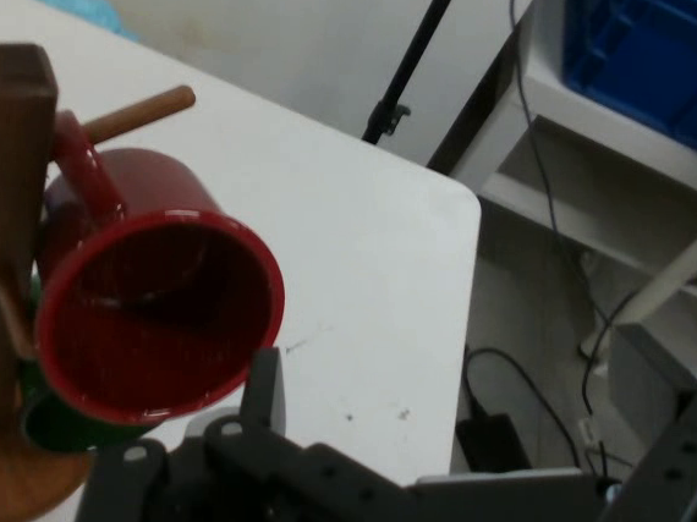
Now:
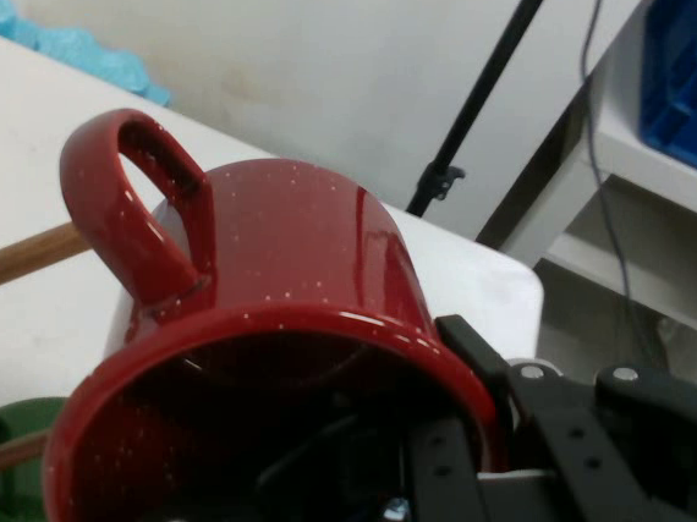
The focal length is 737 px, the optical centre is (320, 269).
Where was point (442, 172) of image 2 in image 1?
[390, 109]
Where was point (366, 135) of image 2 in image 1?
[316, 81]
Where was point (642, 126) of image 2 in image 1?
[565, 71]
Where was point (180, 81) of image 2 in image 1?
[138, 29]
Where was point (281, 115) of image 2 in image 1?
[236, 62]
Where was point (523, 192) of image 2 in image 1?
[460, 138]
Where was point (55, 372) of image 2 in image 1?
hidden
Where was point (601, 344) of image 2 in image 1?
[530, 275]
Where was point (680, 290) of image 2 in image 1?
[599, 221]
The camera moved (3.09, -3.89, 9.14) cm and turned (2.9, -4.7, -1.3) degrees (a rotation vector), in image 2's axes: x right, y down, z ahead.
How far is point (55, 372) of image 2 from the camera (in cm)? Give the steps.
Same point in image 1: hidden, so can't triangulate
Depth: about 48.4 cm
